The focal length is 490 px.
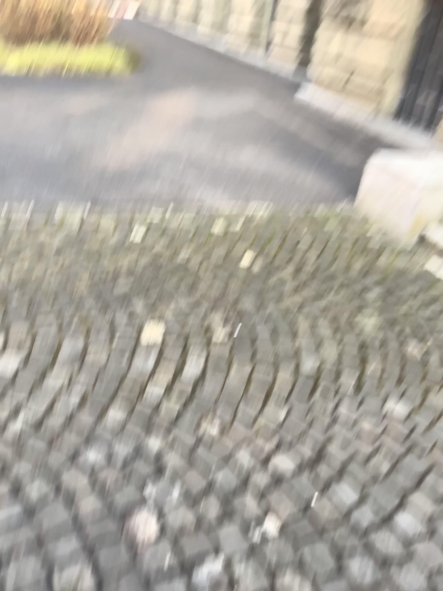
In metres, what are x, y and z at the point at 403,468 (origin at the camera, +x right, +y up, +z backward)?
(0.61, -0.59, -1.62)

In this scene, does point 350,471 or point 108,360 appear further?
point 108,360

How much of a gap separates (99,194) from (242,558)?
11.3 feet

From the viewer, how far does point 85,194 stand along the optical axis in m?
4.12

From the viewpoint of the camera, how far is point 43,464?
1489 mm

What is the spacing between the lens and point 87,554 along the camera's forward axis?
4.19 ft

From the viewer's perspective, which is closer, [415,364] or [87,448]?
[87,448]

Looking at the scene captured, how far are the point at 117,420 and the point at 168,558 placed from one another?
0.53 metres

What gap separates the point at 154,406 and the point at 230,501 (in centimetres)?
44

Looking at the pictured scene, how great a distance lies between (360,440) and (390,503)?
24cm

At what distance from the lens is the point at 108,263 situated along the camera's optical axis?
2564 millimetres

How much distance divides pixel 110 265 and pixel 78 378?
0.86 meters

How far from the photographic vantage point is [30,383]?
5.78 feet

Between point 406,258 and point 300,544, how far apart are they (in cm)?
182

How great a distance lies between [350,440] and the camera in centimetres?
174

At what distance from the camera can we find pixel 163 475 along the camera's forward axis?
1525 millimetres

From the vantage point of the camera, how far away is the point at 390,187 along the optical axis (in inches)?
130

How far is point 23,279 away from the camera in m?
2.35

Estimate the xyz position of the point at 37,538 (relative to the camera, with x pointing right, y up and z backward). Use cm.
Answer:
(-49, -67, -132)

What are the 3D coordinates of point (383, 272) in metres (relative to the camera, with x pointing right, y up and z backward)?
(0.91, 0.09, -2.75)
